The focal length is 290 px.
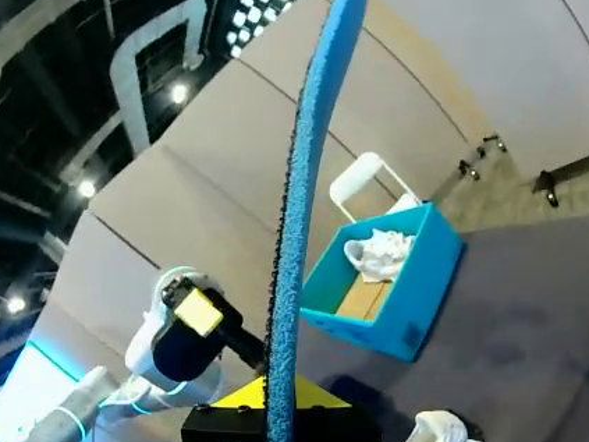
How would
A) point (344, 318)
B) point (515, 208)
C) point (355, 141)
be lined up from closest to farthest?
point (344, 318) → point (515, 208) → point (355, 141)

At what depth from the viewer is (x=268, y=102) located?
193.5 cm

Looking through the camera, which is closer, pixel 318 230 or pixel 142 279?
pixel 142 279

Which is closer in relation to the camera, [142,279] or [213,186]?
[142,279]

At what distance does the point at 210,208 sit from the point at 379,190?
1217 mm

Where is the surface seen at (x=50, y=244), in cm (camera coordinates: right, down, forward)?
(-471.8, 23.3, 425.6)

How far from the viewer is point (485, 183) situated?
1856 millimetres

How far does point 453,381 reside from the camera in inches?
15.27

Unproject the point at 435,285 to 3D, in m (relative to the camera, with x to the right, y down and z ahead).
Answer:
(0.289, 0.121, 0.542)

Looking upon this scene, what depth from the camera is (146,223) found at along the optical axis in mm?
1592

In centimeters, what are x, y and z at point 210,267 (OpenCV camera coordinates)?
(-50.6, 27.1, 171.3)

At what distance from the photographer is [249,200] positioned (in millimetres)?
1985

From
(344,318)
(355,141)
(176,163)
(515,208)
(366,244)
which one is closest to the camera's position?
(344,318)

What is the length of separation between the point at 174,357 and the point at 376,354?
1.536 feet

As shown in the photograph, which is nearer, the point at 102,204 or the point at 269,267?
the point at 102,204

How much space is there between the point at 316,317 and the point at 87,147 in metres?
5.462

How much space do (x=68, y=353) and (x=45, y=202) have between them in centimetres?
405.6

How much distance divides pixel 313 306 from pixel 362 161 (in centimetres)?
129.6

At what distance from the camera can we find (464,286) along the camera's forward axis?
20.59 inches

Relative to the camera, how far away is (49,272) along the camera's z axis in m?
4.314

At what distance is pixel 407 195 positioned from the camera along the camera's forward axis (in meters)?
1.810

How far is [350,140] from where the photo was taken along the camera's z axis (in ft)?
6.748

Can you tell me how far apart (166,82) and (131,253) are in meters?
4.659
